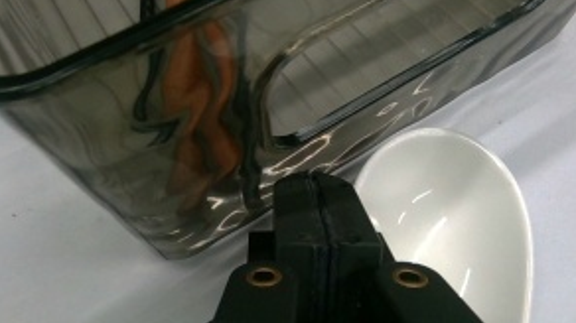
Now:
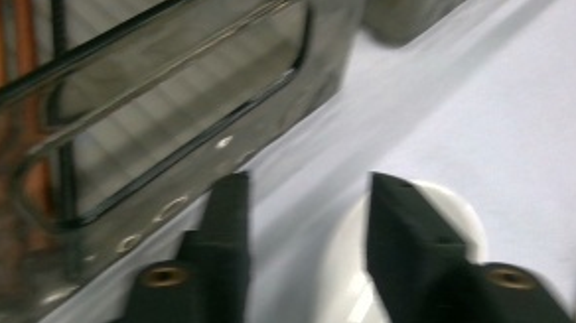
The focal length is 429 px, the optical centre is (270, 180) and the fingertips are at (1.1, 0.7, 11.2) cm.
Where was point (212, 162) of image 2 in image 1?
[416, 97]
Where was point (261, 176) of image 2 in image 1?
[456, 122]
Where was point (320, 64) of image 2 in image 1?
out of view
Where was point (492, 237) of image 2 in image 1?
out of view
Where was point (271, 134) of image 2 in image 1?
[477, 76]
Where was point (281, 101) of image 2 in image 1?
[504, 37]
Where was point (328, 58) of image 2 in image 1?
out of view
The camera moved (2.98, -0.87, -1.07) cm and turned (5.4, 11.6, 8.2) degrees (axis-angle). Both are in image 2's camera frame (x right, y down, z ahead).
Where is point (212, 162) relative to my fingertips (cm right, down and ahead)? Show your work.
Same point in image 1: (416, 97)
Lens distortion: small
Corrected for the turn = (416, 97) rotated by (-5.4, -11.6, -8.2) degrees = (313, 128)
Disparity in x = 313 − 212 = 101 px
Pixels from centre = 313 − 270 = 43 px
Depth = (focal length × move right − pixels from centre × move ahead) / disparity = (429 × 2.98 − 43 × (-1.07)) / 101 = (1278.42 − (-46.01)) / 101 = 1324.43 / 101 = 13.1 cm
Right of the camera = (x − centre x) × depth / focal length = (212 − 270) × 13.1 / 429 = -1.8 cm
Down from the camera = (y − centre y) × depth / focal length = (162 − 180) × 13.1 / 429 = -0.5 cm
Offset = (right, down, depth) − fingertips = (-1.8, -0.5, 13.1) − (1.1, 0.7, 11.2) = (-2.9, -1.2, 1.9) cm
Between the fingers? no
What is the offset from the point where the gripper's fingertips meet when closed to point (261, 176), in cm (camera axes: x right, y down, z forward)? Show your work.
Same point in image 1: (456, 122)
Lens distortion: small
Corrected for the turn = (456, 122) rotated by (-5.4, -11.6, -8.2) degrees = (352, 147)
Disparity in x = 352 − 261 = 91 px
Pixels from centre = 352 − 270 = 82 px
Depth = (focal length × move right − pixels from centre × move ahead) / disparity = (429 × 2.98 − 82 × (-1.07)) / 91 = (1278.42 − (-87.74)) / 91 = 1366.16 / 91 = 15.0 cm
Right of the camera = (x − centre x) × depth / focal length = (261 − 270) × 15.0 / 429 = -0.3 cm
Down from the camera = (y − centre y) × depth / focal length = (176 − 180) × 15.0 / 429 = -0.1 cm
Offset = (right, down, depth) − fingertips = (-0.3, -0.1, 15.0) − (1.1, 0.7, 11.2) = (-1.4, -0.8, 3.8) cm
Between the fingers? no
